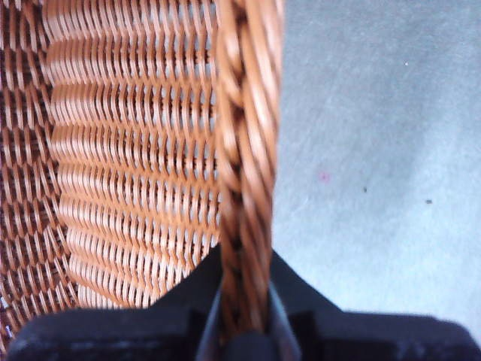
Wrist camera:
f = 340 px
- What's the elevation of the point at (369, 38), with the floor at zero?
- ~0.0 cm
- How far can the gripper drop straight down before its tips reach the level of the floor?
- ~19.4 cm
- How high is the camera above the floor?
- ~32.2 cm
